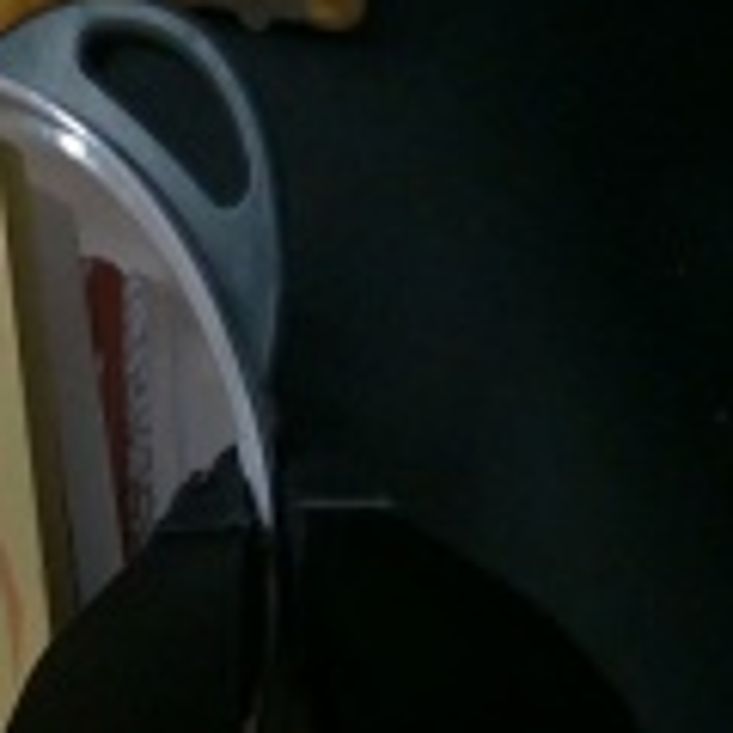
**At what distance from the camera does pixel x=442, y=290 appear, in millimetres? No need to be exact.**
Depth: 206 mm.

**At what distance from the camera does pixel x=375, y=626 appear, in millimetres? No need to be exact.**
Depth: 90 mm.

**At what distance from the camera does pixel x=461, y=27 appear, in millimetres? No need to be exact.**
Depth: 210 mm.

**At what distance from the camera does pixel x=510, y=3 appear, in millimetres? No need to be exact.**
Depth: 210 mm.

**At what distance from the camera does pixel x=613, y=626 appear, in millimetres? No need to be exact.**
Depth: 202 mm.

